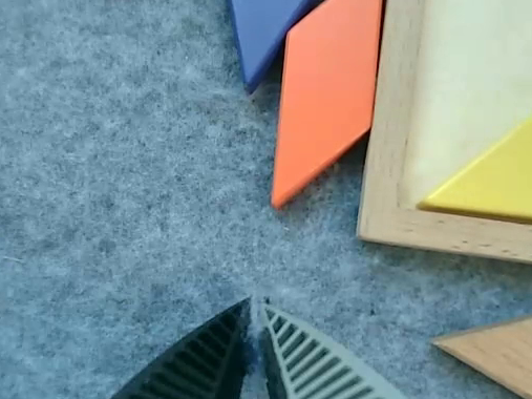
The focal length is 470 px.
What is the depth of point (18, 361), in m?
0.133
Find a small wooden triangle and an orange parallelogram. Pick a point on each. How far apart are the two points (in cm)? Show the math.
Small wooden triangle: at (528, 354), depth ~ 11.8 cm
Orange parallelogram: at (327, 97), depth ~ 12.3 cm
Offset across the image ~ 8.2 cm
Depth offset = 12.3 - 11.8 = 0.5 cm
Distance = sqrt(offset across the image**2 + depth offset**2) = sqrt(8.2**2 + 0.5**2) = 8.2 cm
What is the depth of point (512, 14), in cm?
12.9
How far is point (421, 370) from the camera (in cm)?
12.7
